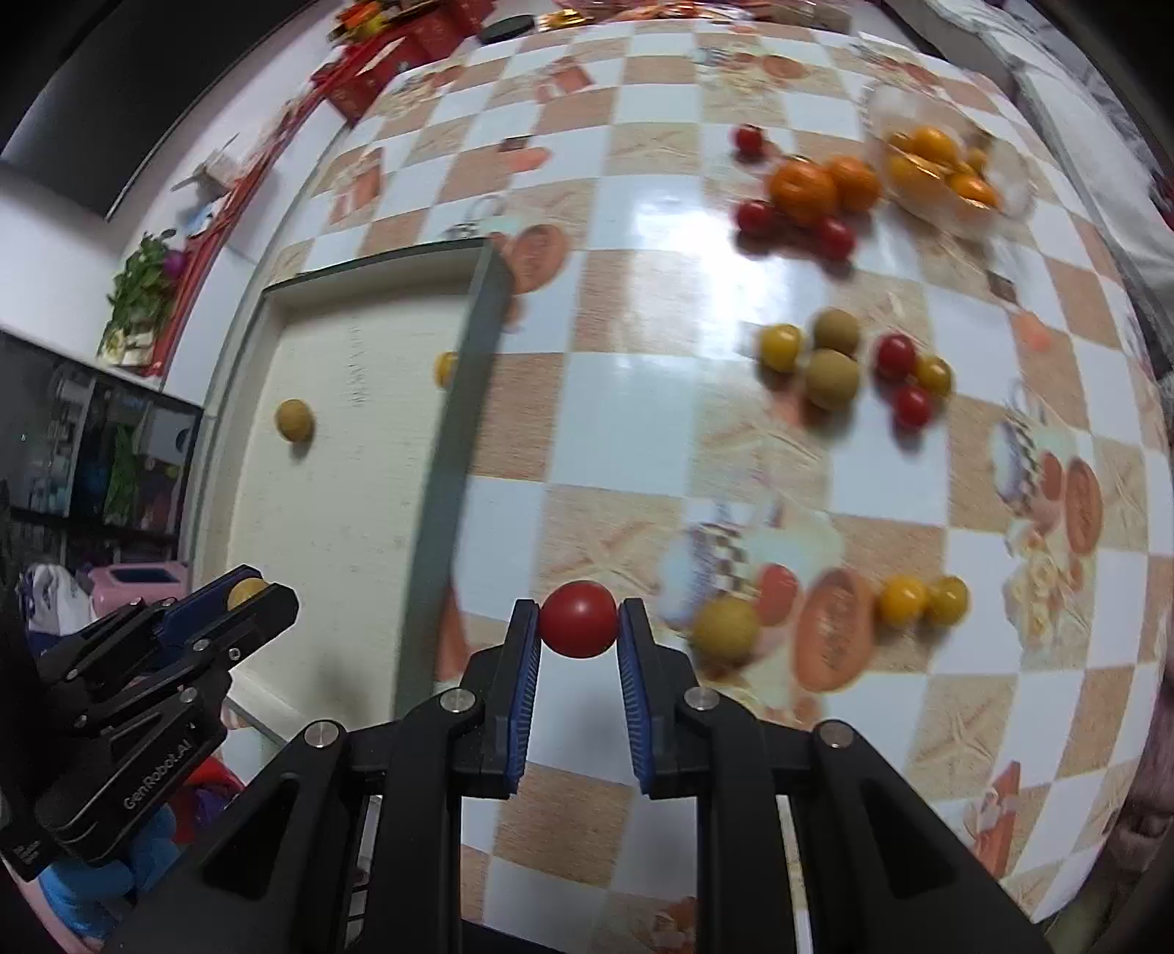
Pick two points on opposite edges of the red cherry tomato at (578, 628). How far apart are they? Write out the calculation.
True size ~ 2.0 cm
Endpoints: (578, 580), (578, 657)
Apparent size = 657 - 580 = 77 px
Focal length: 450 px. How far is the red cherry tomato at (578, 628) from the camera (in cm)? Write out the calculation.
Distance = focal length * true size / apparent size = 450 * 2.0 / 77 = 11.7 cm
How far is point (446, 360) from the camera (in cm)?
20.9
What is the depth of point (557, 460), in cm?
20.6
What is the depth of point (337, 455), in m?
0.239
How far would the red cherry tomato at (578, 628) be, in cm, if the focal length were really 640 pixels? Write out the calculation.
Distance = focal length * true size / apparent size = 640 * 2.0 / 77 = 16.6 cm
